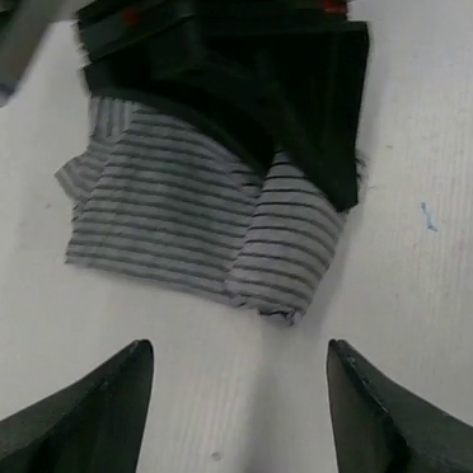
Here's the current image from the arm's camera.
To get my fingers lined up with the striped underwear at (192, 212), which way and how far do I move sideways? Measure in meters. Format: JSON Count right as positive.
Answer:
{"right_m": -0.031}
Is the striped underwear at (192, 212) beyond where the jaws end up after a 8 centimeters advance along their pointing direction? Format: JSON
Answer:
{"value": true}
